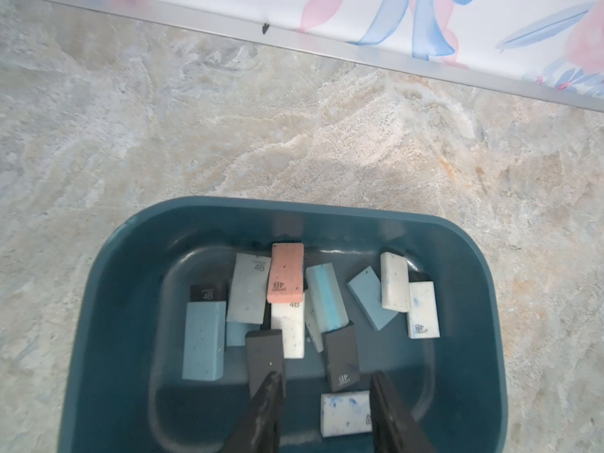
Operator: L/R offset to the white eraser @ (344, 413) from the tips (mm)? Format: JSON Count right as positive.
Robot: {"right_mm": 12}
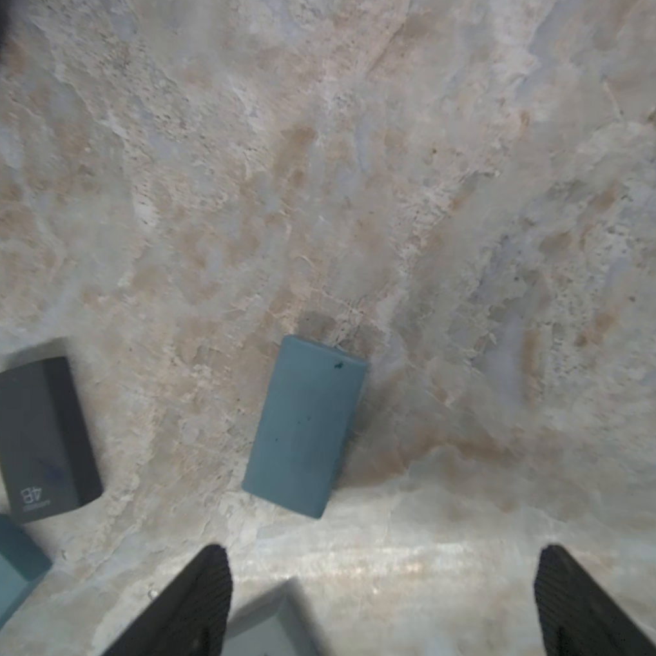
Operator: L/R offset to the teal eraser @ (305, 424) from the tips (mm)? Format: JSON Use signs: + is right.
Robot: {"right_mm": -24}
